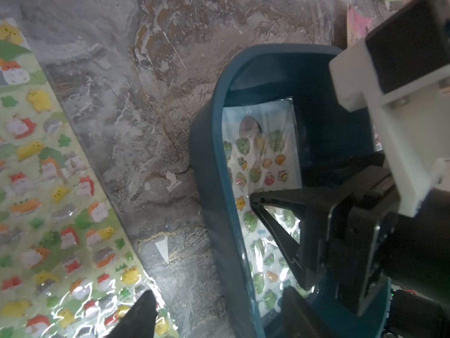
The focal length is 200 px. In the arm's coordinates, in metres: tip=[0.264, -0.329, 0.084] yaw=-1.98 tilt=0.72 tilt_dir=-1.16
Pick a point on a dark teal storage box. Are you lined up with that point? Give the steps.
Dark teal storage box: pixel (271, 72)
Spot straight below the gripper: (173, 256)
Error right in the image ≈ 0.056 m
Error up in the image ≈ 0.126 m
Image right, in the arm's axes = (cos(yaw), sin(yaw)) = (cos(-1.98), sin(-1.98)) = (-0.398, -0.917)
Image up, in the arm's axes = (-sin(yaw), cos(yaw)) = (0.917, -0.398)
Move = error right · image right + error up · image up = 0.056 · (-0.398, -0.917) + 0.126 · (0.917, -0.398) = (0.093, -0.102) m
Goal = tip + move = (0.264, -0.329) + (0.093, -0.102) = (0.357, -0.431) m
Length of the move = √(0.093² + (-0.102)²) = 0.138 m
Lined up (within 0.02 m)? 0.138 ≥ 0.02, so no
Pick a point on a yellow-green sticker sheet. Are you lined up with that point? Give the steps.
Yellow-green sticker sheet: pixel (42, 276)
Spot straight below the gripper: (173, 256)
Error right in the image ≈ -0.078 m
Error up in the image ≈ 0.001 m
Image right, in the arm's axes = (cos(yaw), sin(yaw)) = (cos(-1.98), sin(-1.98)) = (-0.398, -0.917)
Image up, in the arm's axes = (-sin(yaw), cos(yaw)) = (0.917, -0.398)
Move = error right · image right + error up · image up = -0.078 · (-0.398, -0.917) + 0.001 · (0.917, -0.398) = (0.032, 0.071) m
Goal = tip + move = (0.264, -0.329) + (0.032, 0.071) = (0.296, -0.258) m
Length of the move = √(0.032² + 0.071²) = 0.078 m
Lined up (within 0.02 m)? 0.078 ≥ 0.02, so no
